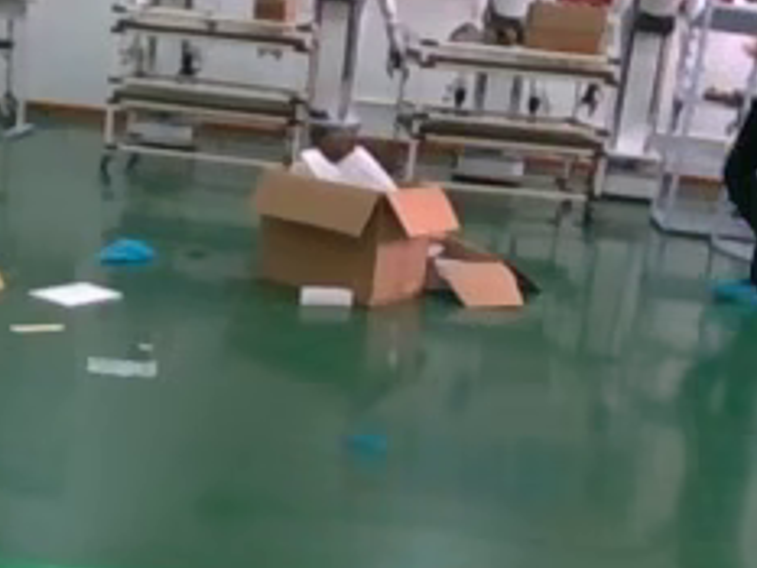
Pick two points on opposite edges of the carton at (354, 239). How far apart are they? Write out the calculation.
Physical size ≈ 56.2 cm
Endpoints: (261, 229), (425, 248)
Apparent size = √((425 − 261)² + (248 − 229)²) = 165 px
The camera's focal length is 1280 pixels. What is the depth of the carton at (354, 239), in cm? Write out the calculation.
Depth = focal length × physical size / apparent size = 1280 × 56.2 / 165 = 436.0 cm
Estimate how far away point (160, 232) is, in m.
4.887
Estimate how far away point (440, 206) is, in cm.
434.3
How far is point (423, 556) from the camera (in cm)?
253.9
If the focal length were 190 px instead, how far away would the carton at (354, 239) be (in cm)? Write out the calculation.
Depth = focal length × physical size / apparent size = 190 × 56.2 / 165 = 64.7 cm
